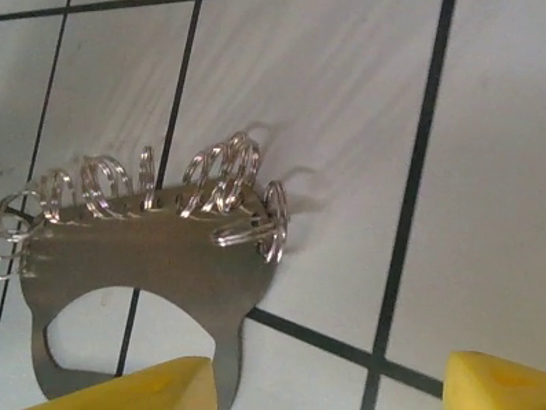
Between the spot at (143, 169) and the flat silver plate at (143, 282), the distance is 4.1 centimeters.
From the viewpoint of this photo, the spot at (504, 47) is 11.9 centimeters away.
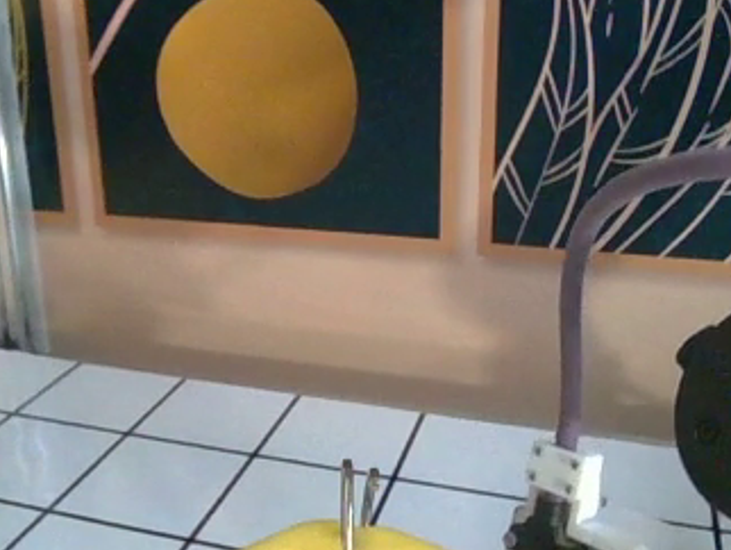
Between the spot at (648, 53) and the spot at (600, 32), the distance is 3.7 centimeters.
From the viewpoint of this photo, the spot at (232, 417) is 68.1 centimeters away.
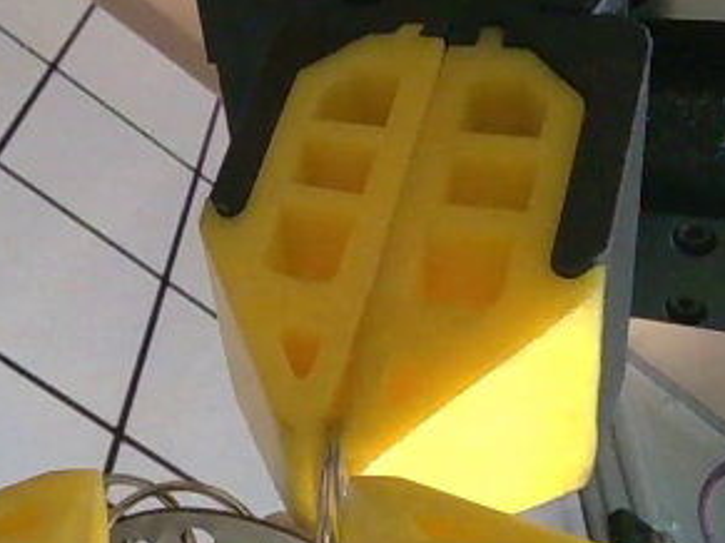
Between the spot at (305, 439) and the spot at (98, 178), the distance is 39.5 centimeters.
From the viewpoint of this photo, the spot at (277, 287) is 12.1 centimeters away.
